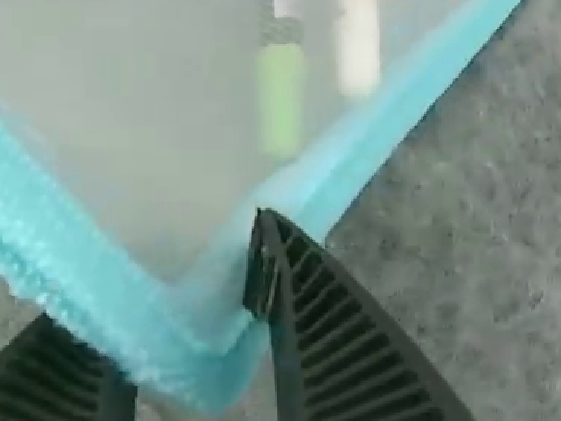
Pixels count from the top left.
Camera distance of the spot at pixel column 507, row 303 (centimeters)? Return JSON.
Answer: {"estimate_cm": 20.6}
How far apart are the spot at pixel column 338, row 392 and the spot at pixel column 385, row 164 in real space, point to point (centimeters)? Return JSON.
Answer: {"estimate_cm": 11.1}
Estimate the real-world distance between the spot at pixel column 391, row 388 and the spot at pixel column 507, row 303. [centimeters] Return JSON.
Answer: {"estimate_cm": 12.2}
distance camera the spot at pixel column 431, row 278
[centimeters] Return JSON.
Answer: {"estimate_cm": 20.0}
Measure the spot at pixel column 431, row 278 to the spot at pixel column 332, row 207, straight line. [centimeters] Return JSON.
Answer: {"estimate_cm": 5.2}
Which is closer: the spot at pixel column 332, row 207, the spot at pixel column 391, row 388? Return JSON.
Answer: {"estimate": "spot at pixel column 391, row 388"}
